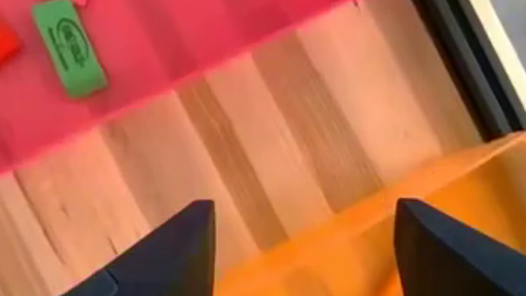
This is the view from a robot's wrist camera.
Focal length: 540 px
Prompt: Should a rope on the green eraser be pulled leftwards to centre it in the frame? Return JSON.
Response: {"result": "no"}

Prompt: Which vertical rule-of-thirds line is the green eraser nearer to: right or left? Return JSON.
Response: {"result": "left"}

